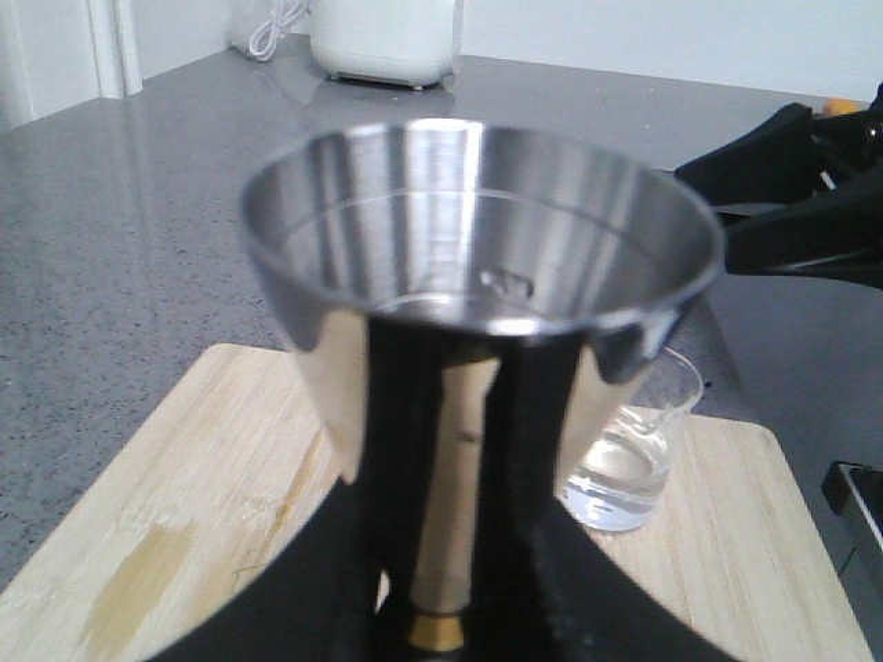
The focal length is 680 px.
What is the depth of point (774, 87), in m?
1.24
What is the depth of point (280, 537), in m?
0.24
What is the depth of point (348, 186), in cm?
10.8
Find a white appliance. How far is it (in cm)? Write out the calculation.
Location: (400, 42)
Edges: (311, 44), (458, 44)
Apparent span = 458 − 311 = 147 px
Real span ≈ 20.9 cm
Distance from the camera = focal length × real span / apparent span = 680 × 20.9 / 147 = 96.7 cm
